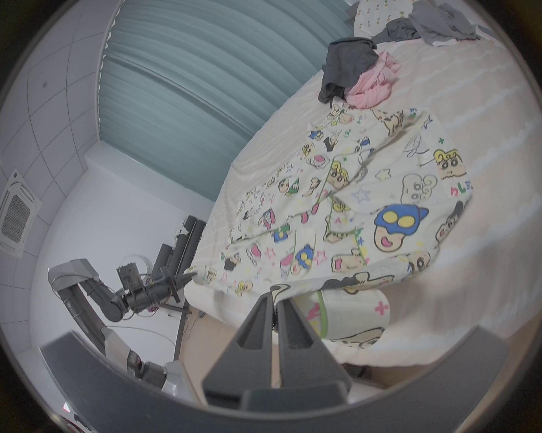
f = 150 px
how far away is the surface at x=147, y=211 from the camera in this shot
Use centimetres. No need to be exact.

193 centimetres.

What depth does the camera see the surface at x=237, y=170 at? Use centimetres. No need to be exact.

Approximately 106 centimetres.

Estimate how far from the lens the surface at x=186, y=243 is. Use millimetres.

It's about 2161 millimetres away.

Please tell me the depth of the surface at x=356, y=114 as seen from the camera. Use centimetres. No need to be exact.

Depth: 24 centimetres.

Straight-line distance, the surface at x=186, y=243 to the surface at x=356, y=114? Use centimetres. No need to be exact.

Approximately 255 centimetres.

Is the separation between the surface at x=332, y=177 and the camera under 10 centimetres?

No.

